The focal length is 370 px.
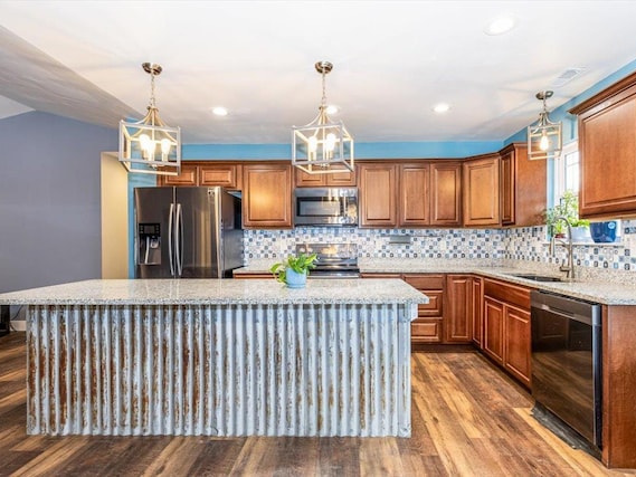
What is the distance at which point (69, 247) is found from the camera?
183 inches

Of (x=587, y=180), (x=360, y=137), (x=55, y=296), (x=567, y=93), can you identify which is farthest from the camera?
(x=360, y=137)

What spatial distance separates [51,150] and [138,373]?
12.6 ft

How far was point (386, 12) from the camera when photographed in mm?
2047

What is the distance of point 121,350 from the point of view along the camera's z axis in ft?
7.28

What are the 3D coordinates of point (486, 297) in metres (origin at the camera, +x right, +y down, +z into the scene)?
(1.67, 0.59, 3.67)

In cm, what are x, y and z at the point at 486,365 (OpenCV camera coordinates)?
(162, 123, 358)

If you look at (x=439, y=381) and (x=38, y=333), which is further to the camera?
(x=439, y=381)

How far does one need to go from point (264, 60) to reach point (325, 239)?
2.46 metres

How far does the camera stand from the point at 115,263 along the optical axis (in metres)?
4.63

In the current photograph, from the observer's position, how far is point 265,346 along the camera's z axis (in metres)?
2.23

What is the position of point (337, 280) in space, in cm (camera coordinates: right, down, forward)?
(14, 32, 274)

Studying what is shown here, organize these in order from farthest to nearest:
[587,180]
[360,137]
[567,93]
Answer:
1. [360,137]
2. [567,93]
3. [587,180]

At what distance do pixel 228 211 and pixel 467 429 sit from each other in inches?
120

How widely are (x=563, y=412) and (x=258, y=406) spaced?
73.9 inches

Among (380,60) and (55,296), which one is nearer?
(55,296)

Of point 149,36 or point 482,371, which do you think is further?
point 482,371

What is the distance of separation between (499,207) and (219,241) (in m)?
2.98

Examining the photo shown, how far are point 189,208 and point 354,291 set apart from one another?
2356mm

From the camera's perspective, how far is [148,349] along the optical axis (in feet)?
7.29

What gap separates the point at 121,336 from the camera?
222 centimetres

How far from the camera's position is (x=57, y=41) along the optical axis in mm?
2346

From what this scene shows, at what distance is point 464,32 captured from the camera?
224 cm
